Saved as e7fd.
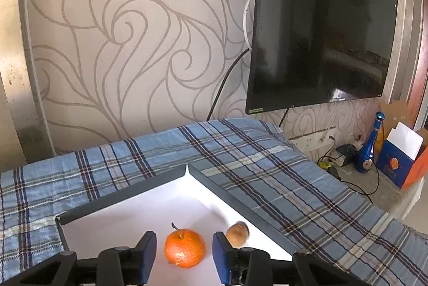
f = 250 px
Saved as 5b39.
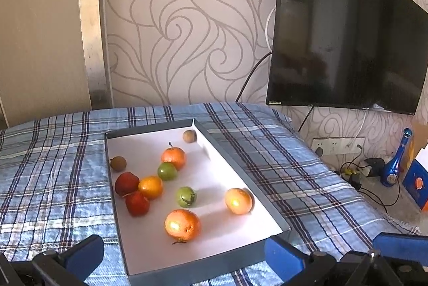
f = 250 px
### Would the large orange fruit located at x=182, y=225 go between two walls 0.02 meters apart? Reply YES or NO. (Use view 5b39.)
NO.

